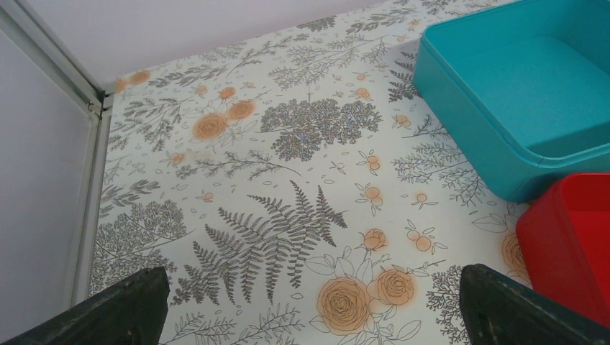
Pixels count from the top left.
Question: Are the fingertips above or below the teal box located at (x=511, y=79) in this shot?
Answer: In the shot, the fingertips are below the teal box located at (x=511, y=79).

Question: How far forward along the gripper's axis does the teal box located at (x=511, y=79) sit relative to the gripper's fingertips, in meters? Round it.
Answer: Around 0.28 meters forward.

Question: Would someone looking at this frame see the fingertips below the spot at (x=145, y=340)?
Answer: No.

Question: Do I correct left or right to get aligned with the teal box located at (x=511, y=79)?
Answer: Right, no doubt.

